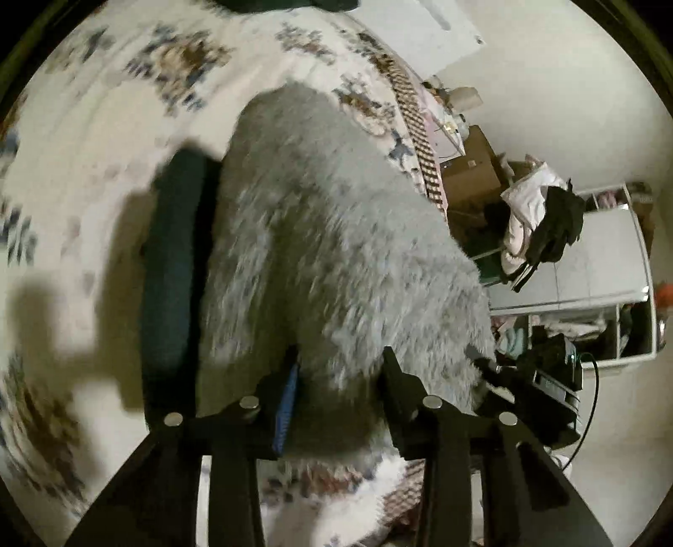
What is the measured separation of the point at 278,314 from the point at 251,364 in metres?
0.027

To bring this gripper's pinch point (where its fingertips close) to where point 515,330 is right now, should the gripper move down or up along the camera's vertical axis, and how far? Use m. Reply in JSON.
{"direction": "down", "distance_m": 0.357}

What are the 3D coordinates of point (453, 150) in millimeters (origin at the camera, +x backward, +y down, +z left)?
(-1147, -730, -616)

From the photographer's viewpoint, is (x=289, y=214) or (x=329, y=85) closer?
(x=289, y=214)

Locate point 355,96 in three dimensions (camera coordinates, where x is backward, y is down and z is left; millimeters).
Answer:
(-463, -422, -40)

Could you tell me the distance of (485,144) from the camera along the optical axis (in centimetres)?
127.3

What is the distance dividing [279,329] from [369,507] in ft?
1.335

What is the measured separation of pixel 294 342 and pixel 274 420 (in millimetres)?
46

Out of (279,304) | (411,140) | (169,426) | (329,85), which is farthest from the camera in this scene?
(411,140)

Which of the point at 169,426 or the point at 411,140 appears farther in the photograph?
the point at 411,140

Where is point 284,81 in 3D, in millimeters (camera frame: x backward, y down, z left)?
(-324, -341, 87)

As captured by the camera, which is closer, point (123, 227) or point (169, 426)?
point (169, 426)

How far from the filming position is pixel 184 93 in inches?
8.29

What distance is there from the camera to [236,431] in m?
0.065

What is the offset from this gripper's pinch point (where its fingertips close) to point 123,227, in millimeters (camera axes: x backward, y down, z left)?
(-58, -95, 212)

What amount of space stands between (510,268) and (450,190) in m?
0.615

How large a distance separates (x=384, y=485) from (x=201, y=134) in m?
0.577

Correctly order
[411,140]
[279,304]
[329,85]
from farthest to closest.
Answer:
1. [411,140]
2. [329,85]
3. [279,304]

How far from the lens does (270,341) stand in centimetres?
11.5

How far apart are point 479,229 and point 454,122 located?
770 mm

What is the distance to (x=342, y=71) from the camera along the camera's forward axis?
453 millimetres

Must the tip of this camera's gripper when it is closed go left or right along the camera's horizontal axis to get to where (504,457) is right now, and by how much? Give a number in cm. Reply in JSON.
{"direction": "right", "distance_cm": 4.7}

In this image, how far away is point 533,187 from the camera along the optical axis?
1072mm

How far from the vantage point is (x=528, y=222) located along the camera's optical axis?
111.4cm

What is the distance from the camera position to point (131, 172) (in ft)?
0.608

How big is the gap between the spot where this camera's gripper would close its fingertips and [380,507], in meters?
0.406

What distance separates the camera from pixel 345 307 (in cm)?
11.4
